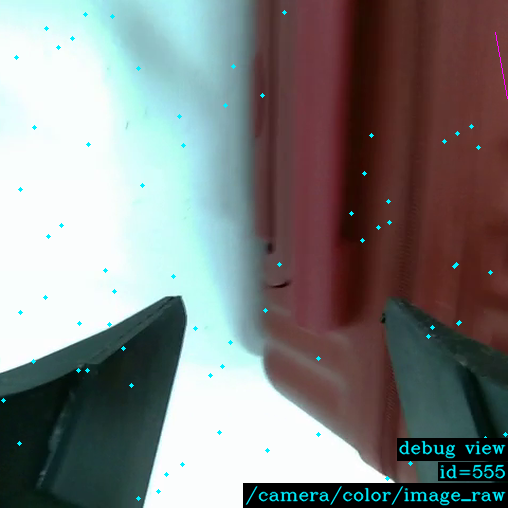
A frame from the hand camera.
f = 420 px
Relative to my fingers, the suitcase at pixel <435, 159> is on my right.
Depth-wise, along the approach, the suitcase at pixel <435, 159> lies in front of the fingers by 0.056 m.
